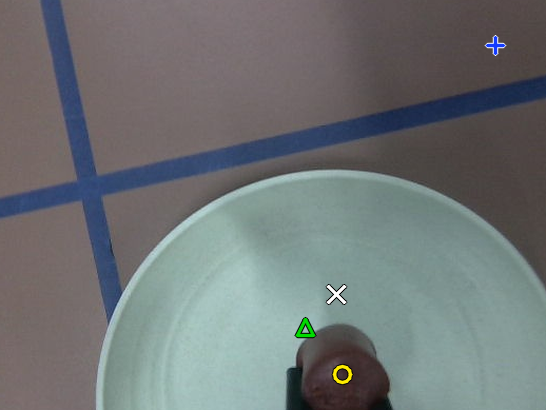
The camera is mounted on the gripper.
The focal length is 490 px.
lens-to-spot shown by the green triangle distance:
0.218 meters
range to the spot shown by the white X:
0.216 meters
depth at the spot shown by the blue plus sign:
0.215 meters
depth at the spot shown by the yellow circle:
0.128 meters
